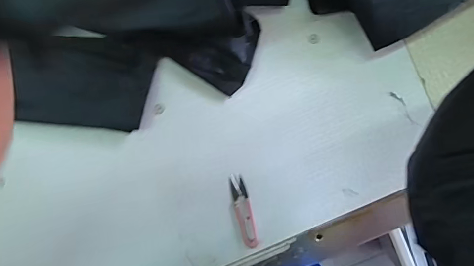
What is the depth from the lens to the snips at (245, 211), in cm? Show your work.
Edges: (234, 174), (252, 248)
Real span parallel to the image plane: about 10.6 cm
Span in the image = sqrt((252 - 234)^2 + (248 - 174)^2) = 76 px
Focal length: about 350 px
Depth = focal length * real span / span in the image = 350 * 10.6 / 76 = 48.8 cm
